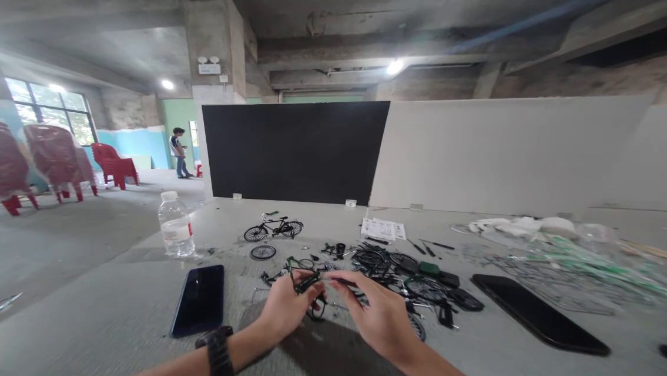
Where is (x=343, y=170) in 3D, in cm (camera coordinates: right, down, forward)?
(3.7, -11.0, 92.0)

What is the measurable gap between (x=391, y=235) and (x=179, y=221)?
65.7cm

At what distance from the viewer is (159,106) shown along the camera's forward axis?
3830mm

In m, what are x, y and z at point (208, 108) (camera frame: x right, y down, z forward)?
(-0.560, -0.484, 0.685)

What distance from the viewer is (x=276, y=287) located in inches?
11.57

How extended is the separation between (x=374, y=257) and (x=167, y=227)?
548 millimetres

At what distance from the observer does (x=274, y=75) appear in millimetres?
3135

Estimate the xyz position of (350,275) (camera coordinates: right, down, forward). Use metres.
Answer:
(0.018, 0.164, 0.283)

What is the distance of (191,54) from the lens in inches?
55.58

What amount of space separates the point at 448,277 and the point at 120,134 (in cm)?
809.2

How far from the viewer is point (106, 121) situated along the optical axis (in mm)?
3721

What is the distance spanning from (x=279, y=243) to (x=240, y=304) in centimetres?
22.7

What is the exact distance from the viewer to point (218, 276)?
0.365m

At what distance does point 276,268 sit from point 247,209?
408 millimetres

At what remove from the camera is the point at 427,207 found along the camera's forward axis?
3.403 ft

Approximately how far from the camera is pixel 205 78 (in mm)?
1539

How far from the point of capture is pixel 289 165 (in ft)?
3.199

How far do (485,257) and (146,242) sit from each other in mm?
980
